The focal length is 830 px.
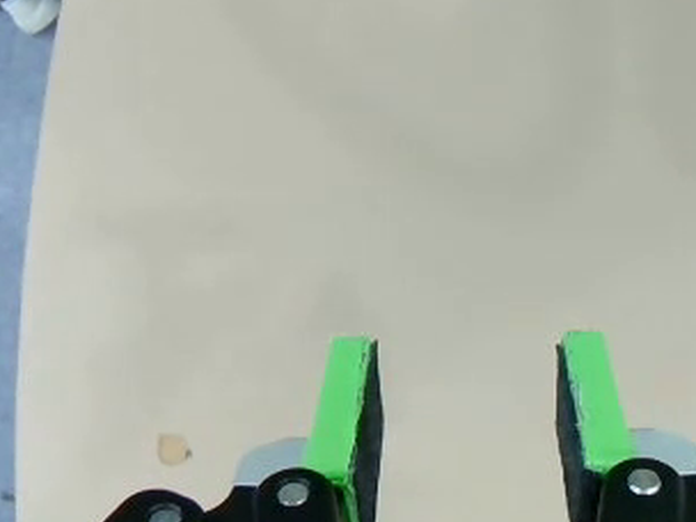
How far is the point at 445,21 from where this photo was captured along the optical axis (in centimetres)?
38.8

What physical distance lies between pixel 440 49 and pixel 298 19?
0.08m

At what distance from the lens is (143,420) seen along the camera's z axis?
0.42 metres

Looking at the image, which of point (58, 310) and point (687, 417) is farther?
point (58, 310)

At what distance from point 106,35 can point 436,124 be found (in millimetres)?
195

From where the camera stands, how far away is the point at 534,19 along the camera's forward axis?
37.7 cm

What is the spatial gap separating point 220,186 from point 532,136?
0.513 feet

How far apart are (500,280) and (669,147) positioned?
0.327 feet

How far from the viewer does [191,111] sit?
42.2 centimetres

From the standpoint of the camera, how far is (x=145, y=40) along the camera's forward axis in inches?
17.04

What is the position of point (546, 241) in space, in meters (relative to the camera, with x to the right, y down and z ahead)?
(0.090, -0.008, 0.372)

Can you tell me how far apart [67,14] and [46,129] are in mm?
67

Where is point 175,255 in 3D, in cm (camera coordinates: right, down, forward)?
(-8.9, -0.2, 42.1)

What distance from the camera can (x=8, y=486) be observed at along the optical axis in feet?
4.89

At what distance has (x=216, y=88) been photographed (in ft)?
1.38

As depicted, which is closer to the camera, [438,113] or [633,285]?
[633,285]

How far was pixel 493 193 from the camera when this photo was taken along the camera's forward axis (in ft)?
1.24

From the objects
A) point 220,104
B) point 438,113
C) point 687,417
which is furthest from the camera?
point 220,104

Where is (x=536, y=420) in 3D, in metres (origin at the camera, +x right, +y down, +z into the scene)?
(0.085, 0.074, 0.370)

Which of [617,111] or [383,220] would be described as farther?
[383,220]

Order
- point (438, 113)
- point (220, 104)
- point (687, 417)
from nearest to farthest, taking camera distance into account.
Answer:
point (687, 417)
point (438, 113)
point (220, 104)

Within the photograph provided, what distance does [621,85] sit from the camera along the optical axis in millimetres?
365

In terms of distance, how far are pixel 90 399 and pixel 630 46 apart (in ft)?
1.08
